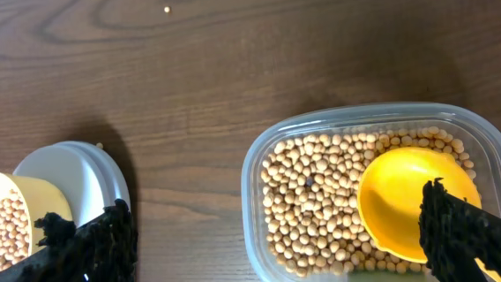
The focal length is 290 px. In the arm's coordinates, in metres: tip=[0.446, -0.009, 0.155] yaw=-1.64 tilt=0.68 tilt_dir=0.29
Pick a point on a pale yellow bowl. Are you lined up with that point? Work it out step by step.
Pale yellow bowl: at (43, 197)
Spot straight below the gripper: (312, 202)
Gap right in the image: about -0.229 m
Gap up in the image: about -0.002 m
Image right, in the arm's axes = (cos(yaw), sin(yaw)) = (cos(-1.64), sin(-1.64)) = (-0.069, -0.998)
Image up, in the arm's axes = (-sin(yaw), cos(yaw)) = (0.998, -0.069)
Move = gap right * image right + gap up * image up = -0.229 * (-0.069, -0.998) + (-0.002) * (0.998, -0.069) = (0.014, 0.229) m
Goal = tip + move = (0.446, -0.009) + (0.014, 0.229) = (0.460, 0.220) m
Length of the move = sqrt(0.014^2 + 0.229^2) = 0.229 m
Lined up (within 0.02 m)? 0.229 >= 0.02, so no
